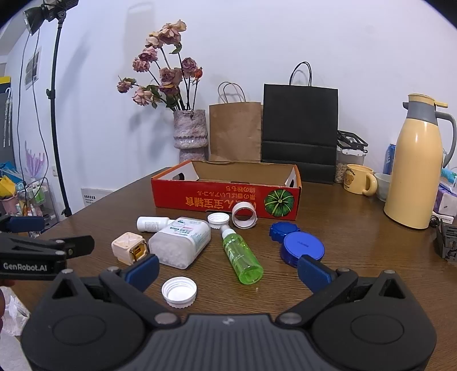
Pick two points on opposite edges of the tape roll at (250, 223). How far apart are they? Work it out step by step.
True size ≈ 5.1 cm
Edges: (244, 201), (244, 228)
Apparent size = 228 − 201 = 27 px
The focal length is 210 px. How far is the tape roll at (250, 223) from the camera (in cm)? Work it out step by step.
Distance from the camera = focal length × true size ÷ apparent size = 210 × 5.1 ÷ 27 = 39.7 cm
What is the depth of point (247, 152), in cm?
76.0
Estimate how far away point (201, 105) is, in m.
0.813
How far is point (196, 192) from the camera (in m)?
0.451
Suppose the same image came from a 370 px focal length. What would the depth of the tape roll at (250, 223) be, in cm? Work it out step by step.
Distance from the camera = focal length × true size ÷ apparent size = 370 × 5.1 ÷ 27 = 69.9 cm
